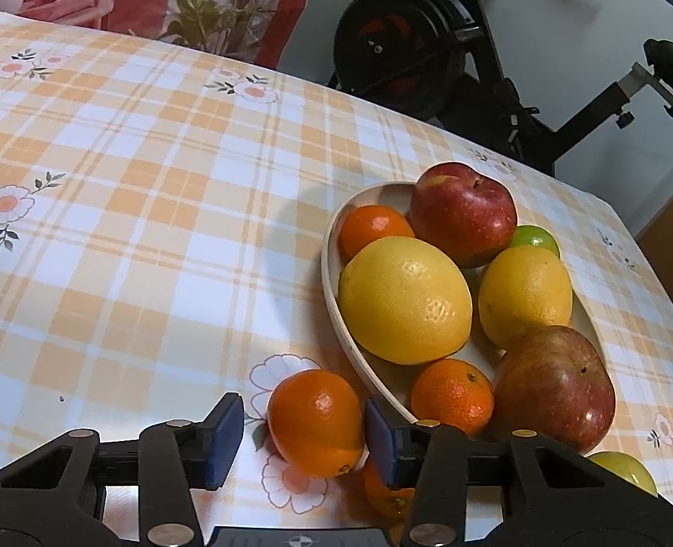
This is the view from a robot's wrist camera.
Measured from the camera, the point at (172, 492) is 69 mm away.
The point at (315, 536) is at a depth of 59 mm.
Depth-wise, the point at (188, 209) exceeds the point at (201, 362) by 55 mm.
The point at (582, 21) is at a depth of 1064 mm.
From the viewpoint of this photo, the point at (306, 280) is 229 mm away.
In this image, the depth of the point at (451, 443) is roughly 93 mm.
